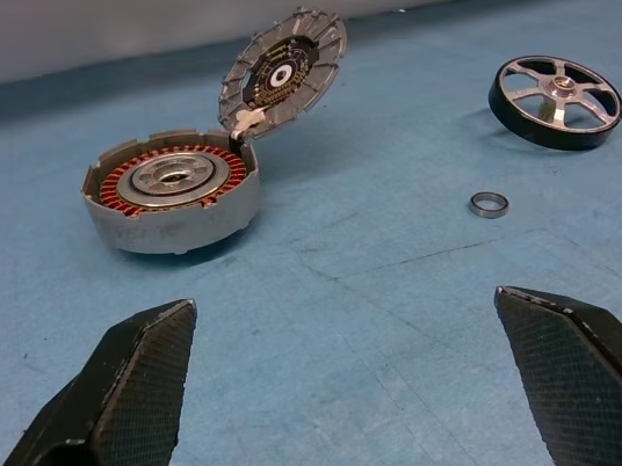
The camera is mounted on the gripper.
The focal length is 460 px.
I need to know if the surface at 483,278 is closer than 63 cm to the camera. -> yes
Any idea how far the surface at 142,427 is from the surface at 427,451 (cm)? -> approx. 14.6 cm
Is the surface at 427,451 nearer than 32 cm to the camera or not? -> yes
